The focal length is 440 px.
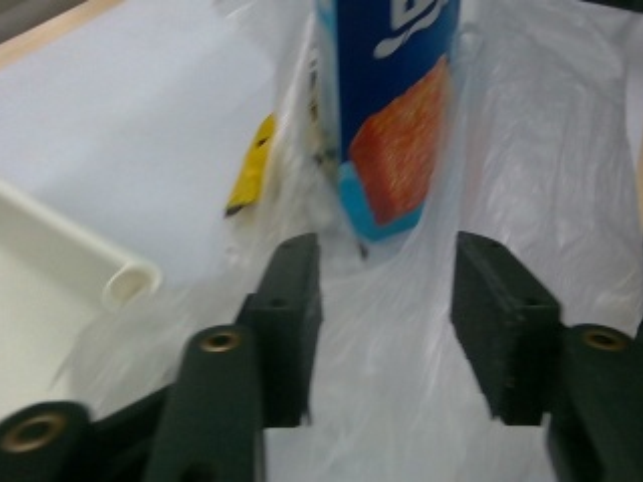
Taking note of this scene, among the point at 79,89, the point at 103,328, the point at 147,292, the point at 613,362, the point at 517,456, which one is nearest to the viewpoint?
the point at 613,362

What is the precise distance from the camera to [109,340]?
23.0cm

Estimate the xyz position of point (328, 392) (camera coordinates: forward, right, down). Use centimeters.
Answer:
(21.3, 0.4, 7.4)

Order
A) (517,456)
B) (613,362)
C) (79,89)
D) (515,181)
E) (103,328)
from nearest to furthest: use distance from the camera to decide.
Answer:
(613,362)
(517,456)
(103,328)
(515,181)
(79,89)

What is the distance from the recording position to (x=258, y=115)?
343 mm

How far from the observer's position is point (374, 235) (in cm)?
24.8

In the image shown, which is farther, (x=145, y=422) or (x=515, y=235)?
(x=515, y=235)

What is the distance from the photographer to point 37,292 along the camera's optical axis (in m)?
0.251

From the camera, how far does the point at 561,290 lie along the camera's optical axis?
0.242 metres

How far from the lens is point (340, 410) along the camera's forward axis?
0.680 feet

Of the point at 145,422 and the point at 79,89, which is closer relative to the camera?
the point at 145,422

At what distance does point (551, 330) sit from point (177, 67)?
1.283 ft

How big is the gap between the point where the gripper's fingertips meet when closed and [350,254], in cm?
14.2

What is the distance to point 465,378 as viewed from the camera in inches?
8.43

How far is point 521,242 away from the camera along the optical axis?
26.2 cm

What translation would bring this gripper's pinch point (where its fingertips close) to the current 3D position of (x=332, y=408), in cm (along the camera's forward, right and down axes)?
(9.5, -1.1, 7.3)

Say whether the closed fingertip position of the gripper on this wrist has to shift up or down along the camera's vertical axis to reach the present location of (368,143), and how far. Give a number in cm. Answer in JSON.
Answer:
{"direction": "up", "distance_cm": 5.3}

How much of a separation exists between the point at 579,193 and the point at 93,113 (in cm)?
36.5

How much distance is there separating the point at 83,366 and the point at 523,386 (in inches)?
8.53

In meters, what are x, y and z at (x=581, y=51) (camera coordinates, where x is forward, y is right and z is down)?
(0.380, 0.236, -0.172)

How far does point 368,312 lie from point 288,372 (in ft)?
0.546

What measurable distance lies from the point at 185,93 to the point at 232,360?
1.122 ft

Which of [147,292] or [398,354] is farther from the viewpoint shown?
[398,354]

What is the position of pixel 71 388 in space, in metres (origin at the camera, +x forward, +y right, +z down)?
(0.217, -0.121, 0.072)

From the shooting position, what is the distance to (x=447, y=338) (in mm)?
227

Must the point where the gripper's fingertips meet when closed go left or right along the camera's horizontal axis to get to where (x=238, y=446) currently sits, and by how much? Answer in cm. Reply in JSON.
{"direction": "left", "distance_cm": 2.6}

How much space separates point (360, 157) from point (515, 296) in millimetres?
143
